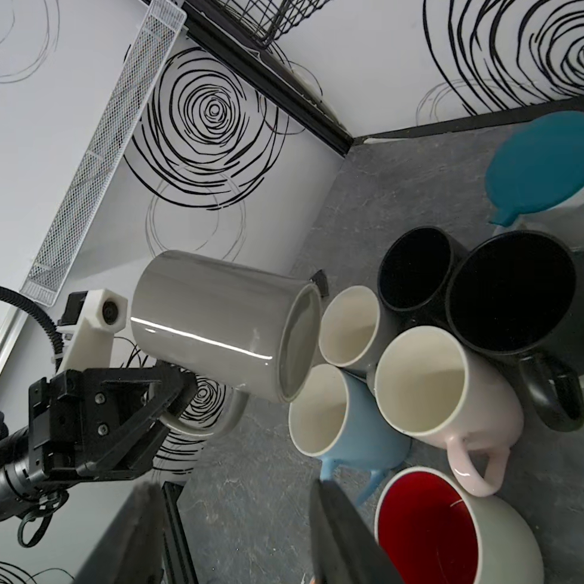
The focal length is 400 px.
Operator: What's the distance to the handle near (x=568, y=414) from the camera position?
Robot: Approx. 26.8 centimetres
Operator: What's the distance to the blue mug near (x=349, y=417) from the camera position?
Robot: Approx. 35.0 centimetres
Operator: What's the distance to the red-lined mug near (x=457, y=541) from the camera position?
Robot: Approx. 31.9 centimetres
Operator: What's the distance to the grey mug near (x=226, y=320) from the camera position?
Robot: Approx. 22.2 centimetres
